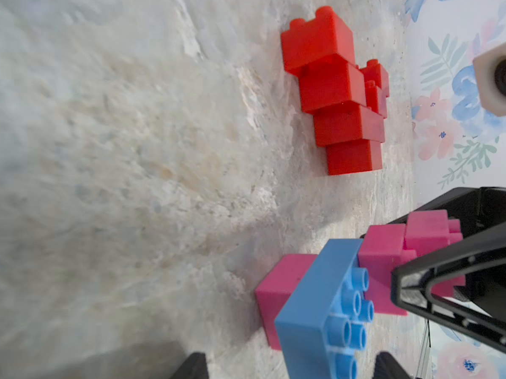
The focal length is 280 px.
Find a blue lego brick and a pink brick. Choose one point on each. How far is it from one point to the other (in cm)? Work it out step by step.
Blue lego brick: at (321, 319), depth ≈ 9.6 cm
Pink brick: at (384, 253), depth ≈ 12.6 cm
Difference across the image ≈ 3.5 cm
Depth difference = 12.6 - 9.6 = 3.0 cm
Total distance = √(difference across the image² + depth difference²) = √(3.5² + 3.0²) = 4.6 cm
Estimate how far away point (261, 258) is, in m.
0.132
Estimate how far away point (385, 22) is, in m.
0.414
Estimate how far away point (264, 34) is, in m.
0.144
